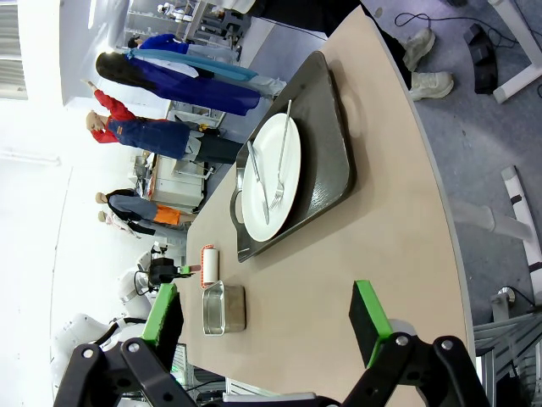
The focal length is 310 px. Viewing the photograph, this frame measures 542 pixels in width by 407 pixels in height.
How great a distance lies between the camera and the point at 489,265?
90.8 cm

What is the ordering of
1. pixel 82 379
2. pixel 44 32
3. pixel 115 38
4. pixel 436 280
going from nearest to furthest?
pixel 82 379 < pixel 436 280 < pixel 44 32 < pixel 115 38

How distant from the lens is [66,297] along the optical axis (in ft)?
14.508

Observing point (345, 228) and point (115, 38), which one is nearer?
point (345, 228)

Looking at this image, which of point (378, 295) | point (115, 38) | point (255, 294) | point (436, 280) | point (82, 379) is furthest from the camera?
point (115, 38)

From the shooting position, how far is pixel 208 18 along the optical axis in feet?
11.494

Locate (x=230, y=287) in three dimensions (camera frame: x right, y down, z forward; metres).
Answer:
(-0.093, 0.178, 0.675)

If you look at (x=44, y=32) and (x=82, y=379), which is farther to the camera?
(x=44, y=32)

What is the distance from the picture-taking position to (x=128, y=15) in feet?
11.525

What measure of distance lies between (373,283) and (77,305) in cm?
569.1

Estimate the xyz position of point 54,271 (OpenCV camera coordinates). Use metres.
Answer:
(-3.871, 1.114, 4.434)

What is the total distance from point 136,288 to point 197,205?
4.113 meters

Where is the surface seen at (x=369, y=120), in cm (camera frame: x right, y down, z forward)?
(13.4, -12.0, 39.4)

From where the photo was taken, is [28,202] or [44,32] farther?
[28,202]

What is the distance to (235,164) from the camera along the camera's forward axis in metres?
0.794

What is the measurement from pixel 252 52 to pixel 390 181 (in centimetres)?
364.3

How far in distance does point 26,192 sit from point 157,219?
308.8cm

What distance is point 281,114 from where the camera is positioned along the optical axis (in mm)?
590

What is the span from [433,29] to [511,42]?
467 millimetres

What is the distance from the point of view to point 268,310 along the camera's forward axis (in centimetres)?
57.9

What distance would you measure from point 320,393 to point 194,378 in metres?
1.855

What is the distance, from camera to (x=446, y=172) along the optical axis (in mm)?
1124

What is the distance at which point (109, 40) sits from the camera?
3675 millimetres
